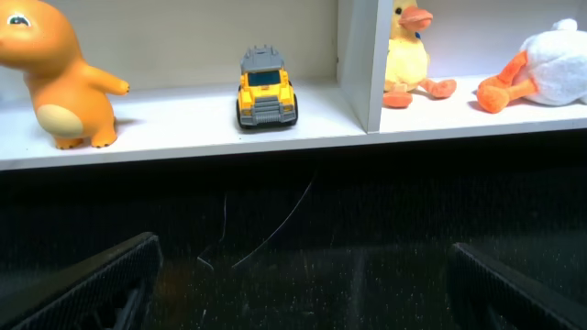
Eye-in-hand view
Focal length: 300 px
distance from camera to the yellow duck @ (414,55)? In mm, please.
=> Approximately 338 mm.
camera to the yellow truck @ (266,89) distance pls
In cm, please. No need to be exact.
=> Somewhere near 31 cm.
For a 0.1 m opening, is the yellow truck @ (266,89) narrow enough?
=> yes
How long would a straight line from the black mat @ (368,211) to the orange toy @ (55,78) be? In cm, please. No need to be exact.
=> Looks like 34 cm.
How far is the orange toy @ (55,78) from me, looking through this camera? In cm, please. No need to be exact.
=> Looks like 28 cm.
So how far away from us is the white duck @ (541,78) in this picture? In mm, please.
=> Around 302 mm.
